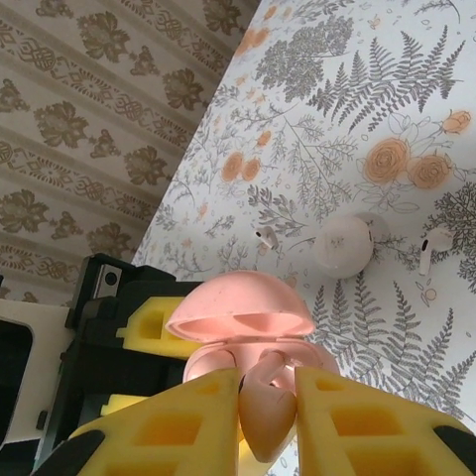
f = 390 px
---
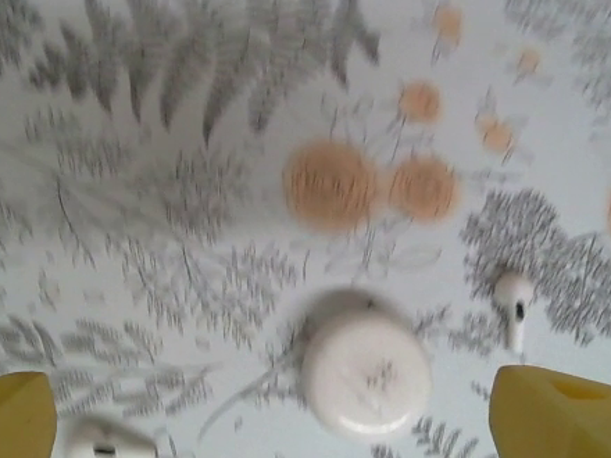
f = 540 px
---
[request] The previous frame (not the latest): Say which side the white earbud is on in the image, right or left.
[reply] Right
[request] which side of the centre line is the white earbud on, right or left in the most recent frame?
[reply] Left
